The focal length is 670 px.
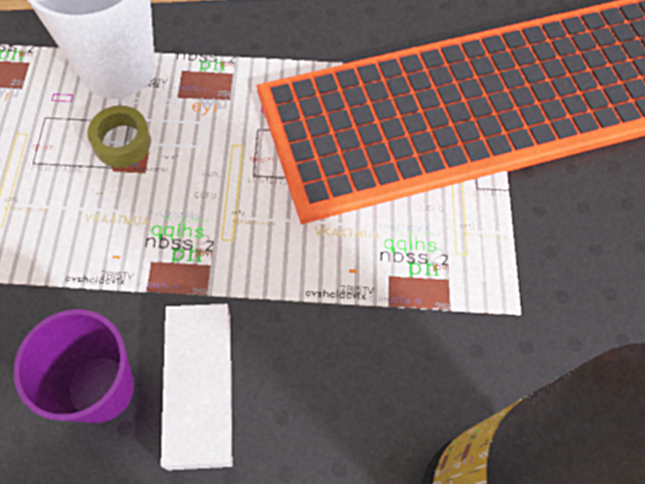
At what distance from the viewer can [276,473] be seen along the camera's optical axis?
0.451m

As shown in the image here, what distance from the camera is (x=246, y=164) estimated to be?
53.9 cm

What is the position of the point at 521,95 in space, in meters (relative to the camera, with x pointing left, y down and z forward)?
(-0.164, -0.121, 0.560)

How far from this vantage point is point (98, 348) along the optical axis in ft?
1.484

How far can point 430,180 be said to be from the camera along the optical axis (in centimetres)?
52.7

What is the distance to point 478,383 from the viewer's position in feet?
1.582

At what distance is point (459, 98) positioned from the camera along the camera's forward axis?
0.555m

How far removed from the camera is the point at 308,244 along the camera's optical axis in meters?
0.515

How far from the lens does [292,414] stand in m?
0.466

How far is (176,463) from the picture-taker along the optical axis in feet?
1.395
